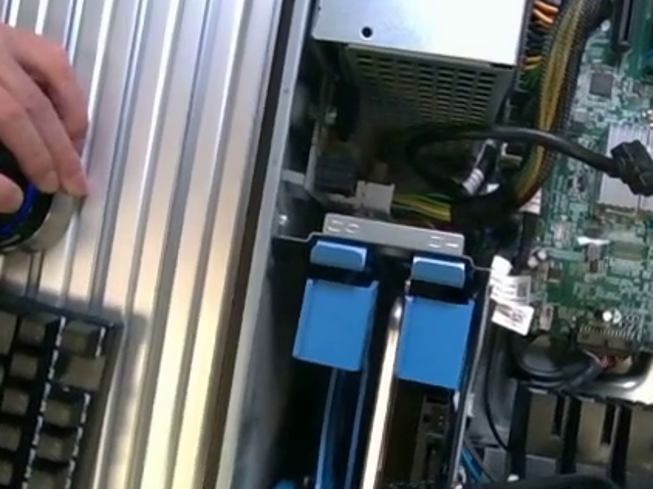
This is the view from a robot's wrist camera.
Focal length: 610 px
<question>So which is further, the spot at pixel [508, 458] or the spot at pixel [235, 84]? Answer in a sentence.</question>
<answer>It's the spot at pixel [235, 84].</answer>
<question>So which is further, the spot at pixel [409, 170] or the spot at pixel [11, 274]? Answer in a sentence.</question>
<answer>It's the spot at pixel [11, 274].</answer>
<question>So which is further, the spot at pixel [514, 220] or the spot at pixel [138, 344]? Answer in a sentence.</question>
<answer>It's the spot at pixel [138, 344].</answer>
<question>Where along the depth axis is the spot at pixel [421, 101], counting from the camera? (in centimetres) Tell me briefly.</question>
<answer>About 22.8 centimetres from the camera.</answer>
<question>Any idea how far the spot at pixel [514, 220] is from the spot at pixel [138, 344]? (in centimetres) Tell me briefly.</question>
<answer>Close to 23.1 centimetres.</answer>
